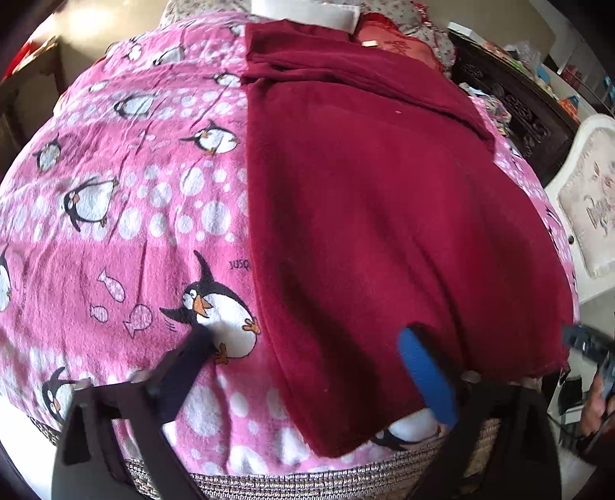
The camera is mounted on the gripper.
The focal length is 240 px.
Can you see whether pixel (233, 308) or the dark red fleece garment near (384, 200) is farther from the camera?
the dark red fleece garment near (384, 200)
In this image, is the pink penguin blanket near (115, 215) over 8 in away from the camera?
no
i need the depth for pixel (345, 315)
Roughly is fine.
~12 cm
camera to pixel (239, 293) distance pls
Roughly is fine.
~12 cm
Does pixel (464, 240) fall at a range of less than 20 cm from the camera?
yes
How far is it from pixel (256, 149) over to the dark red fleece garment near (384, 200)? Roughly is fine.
~10 cm
